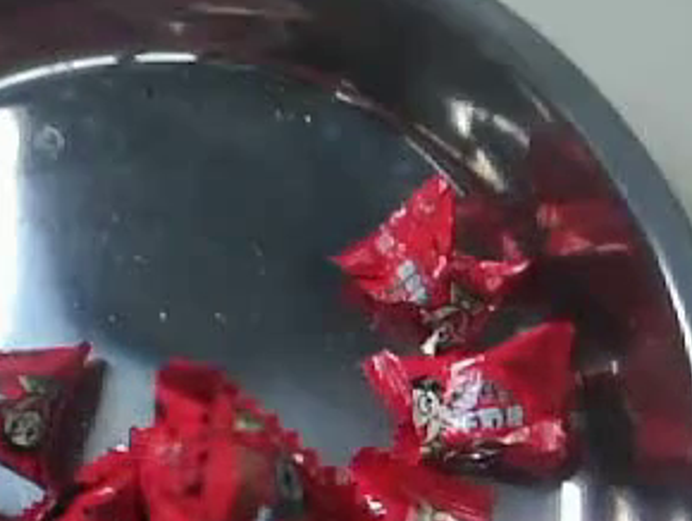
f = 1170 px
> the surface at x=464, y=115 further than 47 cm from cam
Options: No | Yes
No
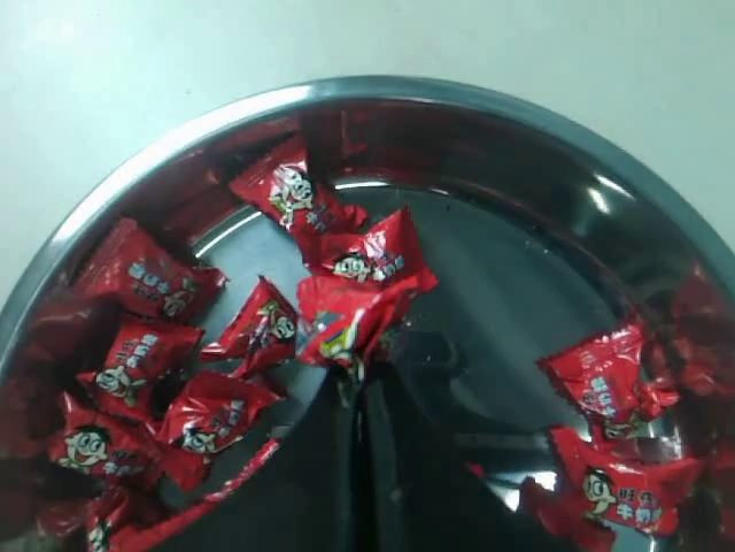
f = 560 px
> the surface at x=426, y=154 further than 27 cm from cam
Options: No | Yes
No
